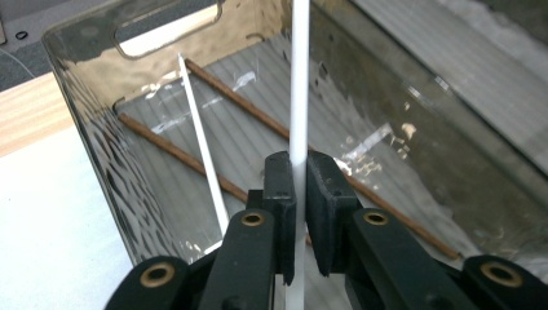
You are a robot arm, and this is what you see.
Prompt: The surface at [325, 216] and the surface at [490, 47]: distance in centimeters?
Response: 27.8

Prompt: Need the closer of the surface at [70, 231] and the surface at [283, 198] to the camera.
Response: surface at [283, 198]

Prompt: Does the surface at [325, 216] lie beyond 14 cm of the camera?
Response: no

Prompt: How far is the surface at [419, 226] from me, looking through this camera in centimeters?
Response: 18.1

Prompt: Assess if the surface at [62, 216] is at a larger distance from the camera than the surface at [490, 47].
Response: no

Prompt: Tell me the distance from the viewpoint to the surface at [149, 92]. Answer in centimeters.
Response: 23.8

